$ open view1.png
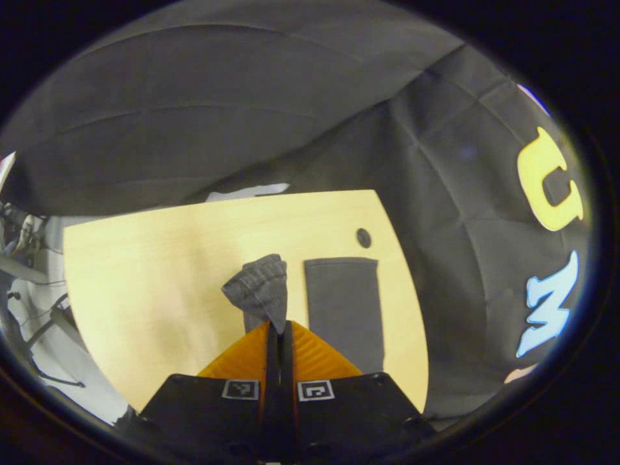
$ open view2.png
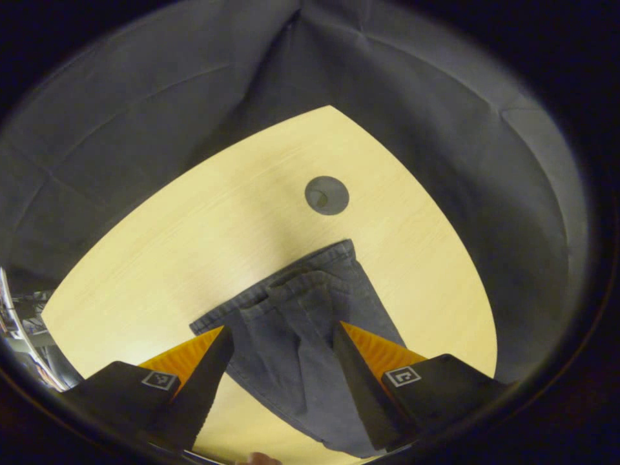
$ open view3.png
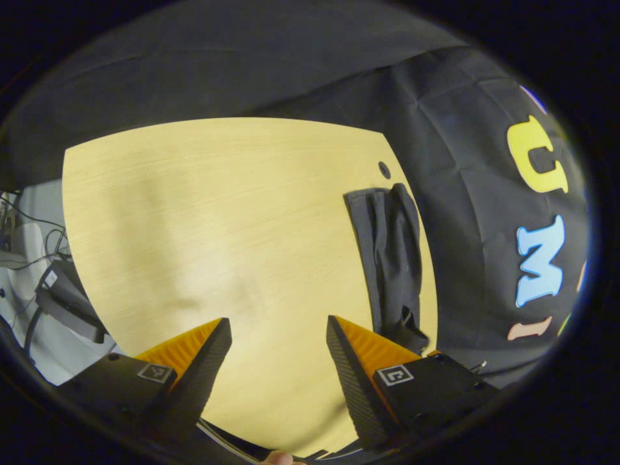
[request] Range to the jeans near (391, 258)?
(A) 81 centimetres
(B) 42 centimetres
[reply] B
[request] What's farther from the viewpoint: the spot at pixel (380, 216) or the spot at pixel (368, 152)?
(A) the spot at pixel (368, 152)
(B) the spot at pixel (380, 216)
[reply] A
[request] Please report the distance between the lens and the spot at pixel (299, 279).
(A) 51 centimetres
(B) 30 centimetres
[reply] B
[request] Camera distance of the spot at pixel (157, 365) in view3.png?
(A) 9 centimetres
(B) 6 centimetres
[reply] B
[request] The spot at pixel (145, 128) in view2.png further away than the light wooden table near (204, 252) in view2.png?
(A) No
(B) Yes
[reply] B
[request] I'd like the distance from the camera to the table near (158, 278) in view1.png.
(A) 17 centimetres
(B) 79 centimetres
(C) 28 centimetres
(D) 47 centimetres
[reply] C
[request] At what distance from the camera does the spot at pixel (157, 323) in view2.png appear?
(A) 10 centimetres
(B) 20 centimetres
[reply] B
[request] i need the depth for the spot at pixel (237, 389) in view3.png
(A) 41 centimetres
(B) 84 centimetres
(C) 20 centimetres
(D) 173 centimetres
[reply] C
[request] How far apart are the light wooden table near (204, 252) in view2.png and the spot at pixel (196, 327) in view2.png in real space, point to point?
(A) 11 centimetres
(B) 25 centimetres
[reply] A
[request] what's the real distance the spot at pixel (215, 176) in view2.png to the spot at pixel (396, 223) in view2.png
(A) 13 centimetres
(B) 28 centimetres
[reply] B
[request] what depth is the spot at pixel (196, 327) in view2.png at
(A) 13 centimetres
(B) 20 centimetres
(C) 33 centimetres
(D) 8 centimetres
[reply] B
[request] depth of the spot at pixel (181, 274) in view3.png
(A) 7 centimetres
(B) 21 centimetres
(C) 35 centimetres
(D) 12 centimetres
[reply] B
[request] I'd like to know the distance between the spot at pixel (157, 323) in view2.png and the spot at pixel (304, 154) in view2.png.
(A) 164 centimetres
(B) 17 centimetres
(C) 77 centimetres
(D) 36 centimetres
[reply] D
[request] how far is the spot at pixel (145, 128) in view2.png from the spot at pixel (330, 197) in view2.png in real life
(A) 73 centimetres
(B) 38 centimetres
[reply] A
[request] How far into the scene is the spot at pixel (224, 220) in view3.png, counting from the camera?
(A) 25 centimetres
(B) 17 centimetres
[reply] A
